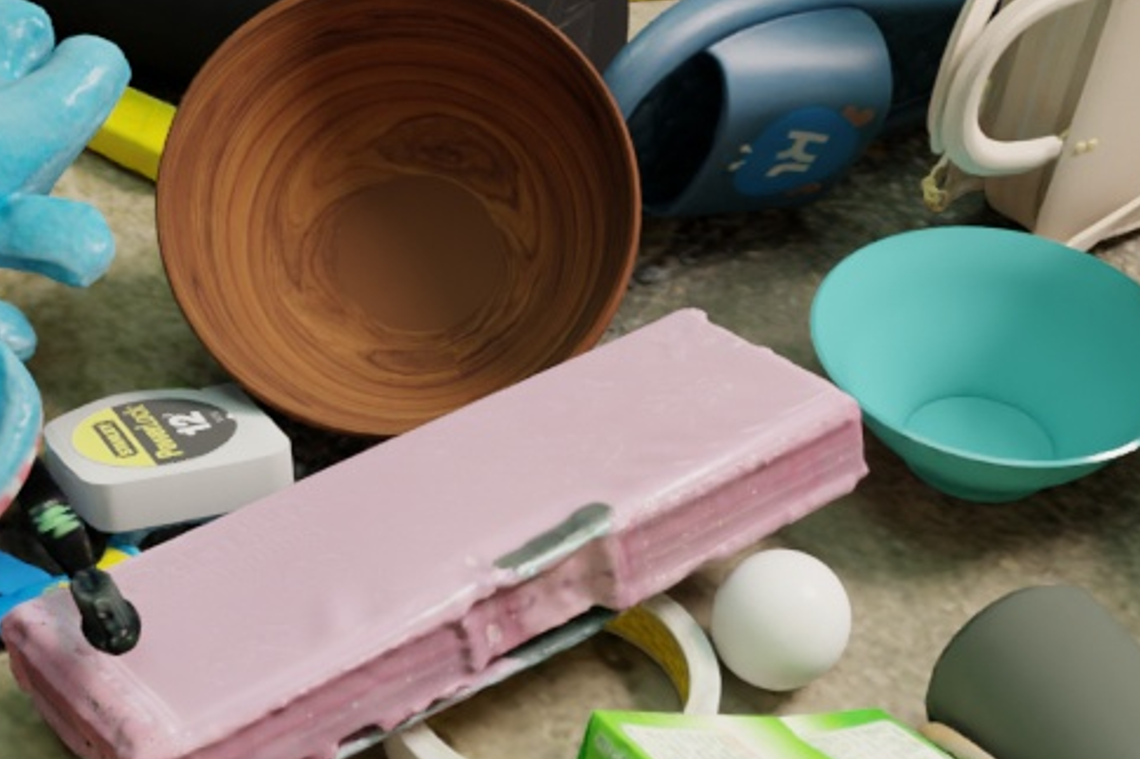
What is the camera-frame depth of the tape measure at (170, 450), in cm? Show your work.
Edges: (53, 477), (287, 435)
Real span parallel to the image plane ≈ 7.1 cm
Span in pixels = √((287 - 53)² + (477 - 435)²) = 238 px
Focal length ≈ 2160 px
Distance = focal length × real span / span in pixels = 2160 × 7.1 / 238 = 64.4 cm
